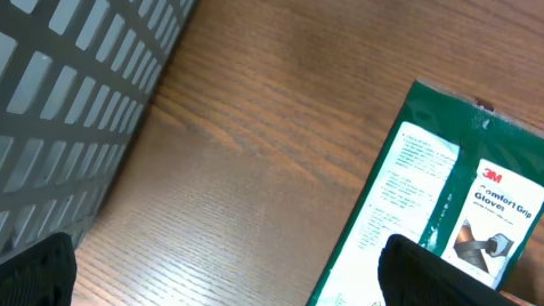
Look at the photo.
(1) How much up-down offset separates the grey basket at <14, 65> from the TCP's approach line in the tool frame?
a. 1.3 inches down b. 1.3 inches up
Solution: b
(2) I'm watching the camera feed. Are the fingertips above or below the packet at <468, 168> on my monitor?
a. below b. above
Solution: a
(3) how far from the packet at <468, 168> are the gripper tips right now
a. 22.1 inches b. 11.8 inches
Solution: b
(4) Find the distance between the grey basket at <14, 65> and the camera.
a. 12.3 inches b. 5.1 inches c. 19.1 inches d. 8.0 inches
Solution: b
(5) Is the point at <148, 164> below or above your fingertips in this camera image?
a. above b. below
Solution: a
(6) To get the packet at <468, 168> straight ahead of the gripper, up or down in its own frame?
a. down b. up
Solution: a
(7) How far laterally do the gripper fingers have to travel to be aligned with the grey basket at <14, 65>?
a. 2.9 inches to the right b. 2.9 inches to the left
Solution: b
